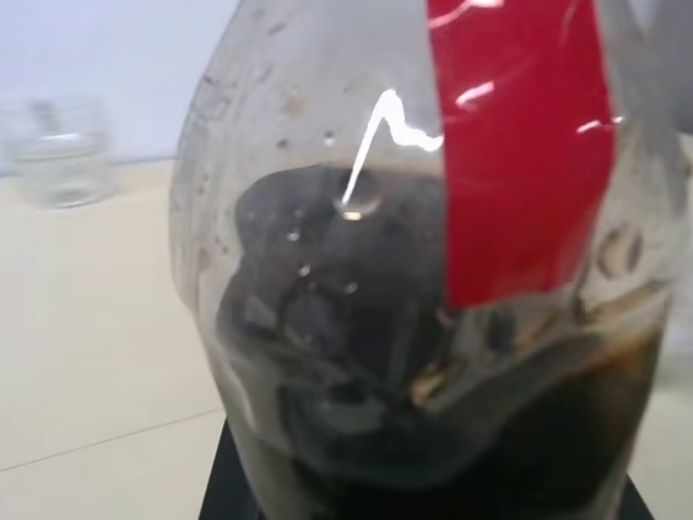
[request] How far away from the viewer does the spot at pixel (238, 260) sit?
a. 14 cm
b. 21 cm
[reply] a.
[request] Estimate depth: the spot at pixel (52, 459).
a. 9 cm
b. 35 cm
c. 71 cm
d. 17 cm
[reply] d.
[request] distance from camera to the spot at pixel (133, 437)?
a. 12 cm
b. 18 cm
c. 28 cm
[reply] b.
[request] How far does the spot at pixel (145, 440) lie from the point of view of this shot?
a. 18 cm
b. 12 cm
[reply] a.
[request] Which is nearer to us in this shot, the spot at pixel (266, 240) or the spot at pixel (383, 323)?
a. the spot at pixel (266, 240)
b. the spot at pixel (383, 323)
[reply] b.
[request] Let me know the depth of the spot at pixel (647, 481).
a. 7 cm
b. 26 cm
c. 11 cm
d. 17 cm
[reply] d.
[request] Give me the direct distance from the spot at pixel (647, 481) to the spot at pixel (266, 240).
a. 30 cm
b. 16 cm
c. 8 cm
[reply] b.
[request] The spot at pixel (383, 323) to the spot at pixel (133, 437), how far?
a. 12 cm
b. 9 cm
[reply] a.
